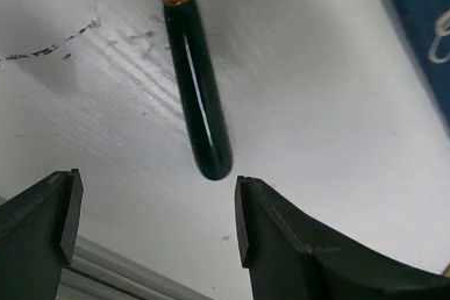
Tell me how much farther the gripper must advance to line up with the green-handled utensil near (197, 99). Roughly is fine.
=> roughly 3 centimeters
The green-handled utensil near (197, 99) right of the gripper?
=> yep
